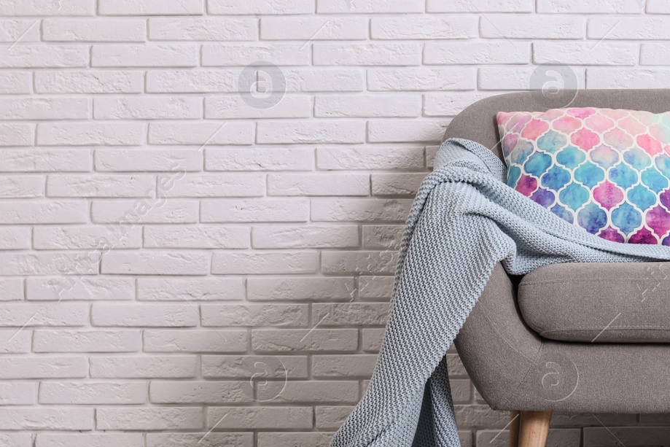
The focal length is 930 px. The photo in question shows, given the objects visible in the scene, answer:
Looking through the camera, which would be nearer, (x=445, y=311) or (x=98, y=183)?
(x=445, y=311)

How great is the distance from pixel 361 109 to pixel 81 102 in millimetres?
737

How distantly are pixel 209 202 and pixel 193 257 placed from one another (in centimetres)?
15

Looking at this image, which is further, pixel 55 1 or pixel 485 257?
pixel 55 1

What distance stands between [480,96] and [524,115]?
0.88 ft

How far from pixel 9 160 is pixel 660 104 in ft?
5.56

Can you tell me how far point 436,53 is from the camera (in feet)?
8.06

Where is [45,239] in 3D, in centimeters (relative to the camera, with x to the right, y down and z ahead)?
(-76, 4, 251)

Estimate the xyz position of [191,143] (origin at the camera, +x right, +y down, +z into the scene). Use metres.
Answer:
(-0.38, -0.21, 2.48)

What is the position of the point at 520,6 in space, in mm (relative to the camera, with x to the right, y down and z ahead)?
(492, -575, 2437)

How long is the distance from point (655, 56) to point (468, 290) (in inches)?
42.7

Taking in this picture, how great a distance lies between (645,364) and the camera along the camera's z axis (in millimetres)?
1731

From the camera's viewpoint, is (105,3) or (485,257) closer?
(485,257)

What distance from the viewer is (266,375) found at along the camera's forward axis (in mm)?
2470

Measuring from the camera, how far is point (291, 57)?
97.2 inches

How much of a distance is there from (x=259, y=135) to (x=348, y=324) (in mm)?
552

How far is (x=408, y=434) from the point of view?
1.81m

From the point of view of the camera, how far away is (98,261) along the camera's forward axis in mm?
2500

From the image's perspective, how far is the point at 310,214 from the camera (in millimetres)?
2476

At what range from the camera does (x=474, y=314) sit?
69.4 inches

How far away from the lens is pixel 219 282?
2.48m
